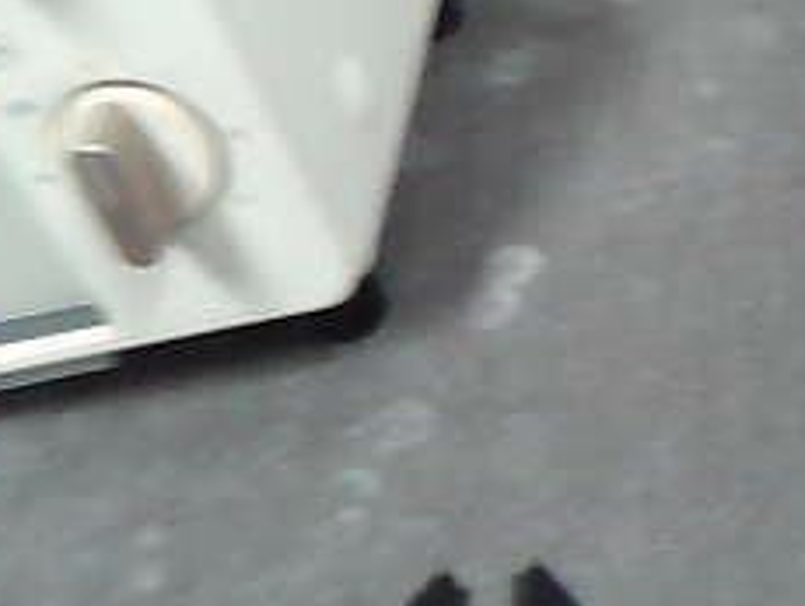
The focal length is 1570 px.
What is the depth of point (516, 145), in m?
0.440
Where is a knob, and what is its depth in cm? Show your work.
Pixel: (141, 148)
Endpoints: (98, 86), (187, 220)
Apparent span = sqrt((187 - 98)^2 + (220 - 86)^2) = 161 px
Real span: about 3.5 cm
Distance from the camera = focal length * real span / apparent span = 1570 * 3.5 / 161 = 34.1 cm
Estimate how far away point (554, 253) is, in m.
0.395
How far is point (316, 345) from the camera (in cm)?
39.8
